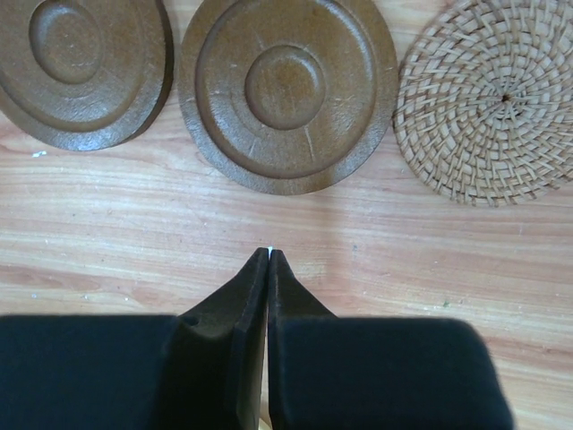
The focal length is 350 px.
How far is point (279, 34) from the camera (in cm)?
16.6
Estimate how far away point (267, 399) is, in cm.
6.3
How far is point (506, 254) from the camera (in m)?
0.196
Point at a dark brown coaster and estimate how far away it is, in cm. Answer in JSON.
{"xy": [289, 81], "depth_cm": 17.3}
